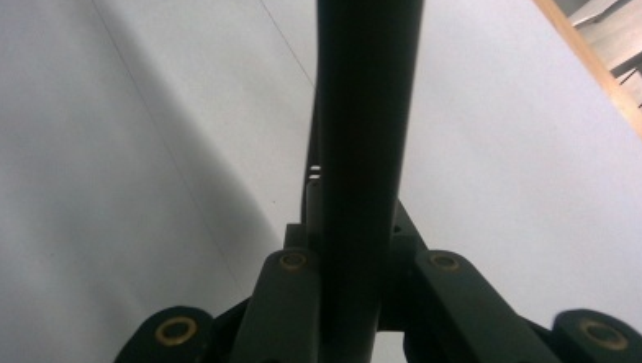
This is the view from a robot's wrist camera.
In this photo, of the rod seen at (367, 115) and the spot at pixel (552, 229), the one closer to the camera is the rod seen at (367, 115).
Relative to the camera, the spot at pixel (637, 169) sits at a depth of 32.1 cm.
Relative to the camera, the spot at pixel (385, 100) sits at a depth of 5.2 cm.
Measured from the camera, the spot at pixel (220, 355) is 5.9 cm away.
The spot at pixel (23, 260) has a depth from the camera of 12.8 cm.
